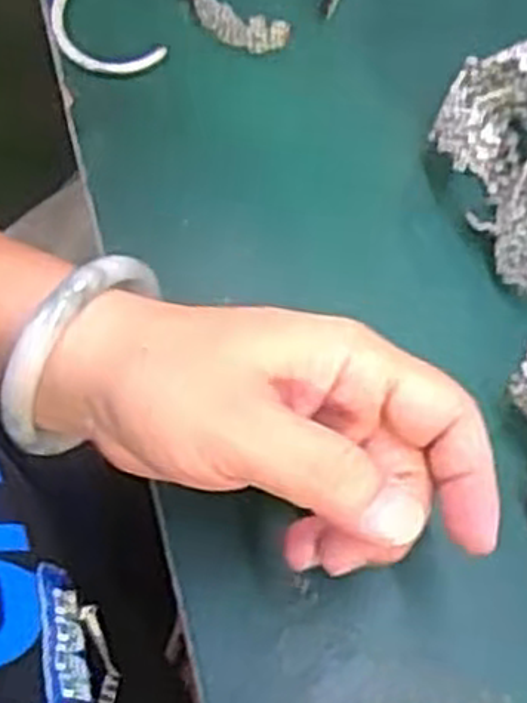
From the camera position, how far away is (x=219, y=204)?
1.366ft

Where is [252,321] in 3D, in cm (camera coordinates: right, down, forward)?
(-0.3, -0.9, 30.0)

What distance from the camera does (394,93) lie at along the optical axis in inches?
17.13

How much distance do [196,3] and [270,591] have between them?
0.769 feet

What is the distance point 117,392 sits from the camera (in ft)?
0.95

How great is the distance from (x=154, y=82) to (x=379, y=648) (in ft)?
0.79

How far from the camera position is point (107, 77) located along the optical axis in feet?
1.41

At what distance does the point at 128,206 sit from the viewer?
41.5cm

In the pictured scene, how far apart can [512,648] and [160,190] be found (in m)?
0.21

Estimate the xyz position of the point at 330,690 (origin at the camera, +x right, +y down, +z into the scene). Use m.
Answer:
(0.022, 0.112, 0.349)

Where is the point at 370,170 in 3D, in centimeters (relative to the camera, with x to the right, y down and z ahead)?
(4.3, -7.3, 42.2)

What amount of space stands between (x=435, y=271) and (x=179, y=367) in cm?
15.4

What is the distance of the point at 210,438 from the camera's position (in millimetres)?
276

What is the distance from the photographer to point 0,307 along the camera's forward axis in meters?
0.33

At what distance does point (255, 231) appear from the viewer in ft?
1.36

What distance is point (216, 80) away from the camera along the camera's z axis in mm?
437
